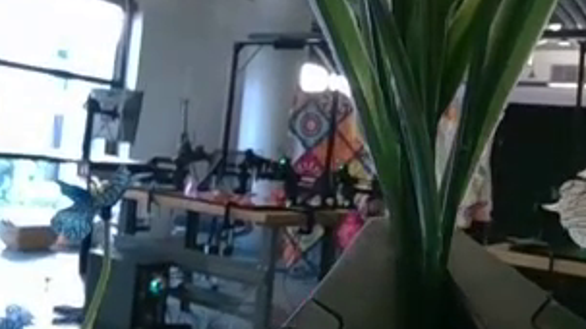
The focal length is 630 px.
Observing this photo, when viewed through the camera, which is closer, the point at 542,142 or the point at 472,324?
the point at 472,324

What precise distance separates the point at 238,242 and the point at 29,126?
2143mm

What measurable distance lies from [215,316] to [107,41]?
2.67 metres

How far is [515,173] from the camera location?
183.93 inches

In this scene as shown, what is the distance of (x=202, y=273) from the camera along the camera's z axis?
3.62 metres

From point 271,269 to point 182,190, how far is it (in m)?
0.83

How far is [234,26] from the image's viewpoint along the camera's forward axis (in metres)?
5.03

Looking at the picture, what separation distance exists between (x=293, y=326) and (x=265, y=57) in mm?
4882

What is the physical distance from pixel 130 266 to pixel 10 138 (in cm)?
186.3

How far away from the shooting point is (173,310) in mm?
3727

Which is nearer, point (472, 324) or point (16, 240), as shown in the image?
point (472, 324)

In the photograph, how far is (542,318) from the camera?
0.222 ft

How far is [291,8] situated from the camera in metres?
5.06

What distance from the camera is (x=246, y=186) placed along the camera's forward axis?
3840mm

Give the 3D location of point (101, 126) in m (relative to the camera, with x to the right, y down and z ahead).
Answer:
(-1.259, -0.256, 4.345)

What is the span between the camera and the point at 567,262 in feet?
8.10

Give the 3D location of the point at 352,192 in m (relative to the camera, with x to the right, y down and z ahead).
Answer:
(0.379, 0.170, 3.877)

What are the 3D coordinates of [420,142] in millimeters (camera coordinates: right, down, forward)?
(19, -3, 92)

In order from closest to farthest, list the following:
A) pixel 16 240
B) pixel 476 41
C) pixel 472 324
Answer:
pixel 472 324 → pixel 476 41 → pixel 16 240

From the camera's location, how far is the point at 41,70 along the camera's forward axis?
493.5 cm

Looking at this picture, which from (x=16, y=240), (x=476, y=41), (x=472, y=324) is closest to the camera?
(x=472, y=324)

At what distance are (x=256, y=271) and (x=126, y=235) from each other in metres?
0.89
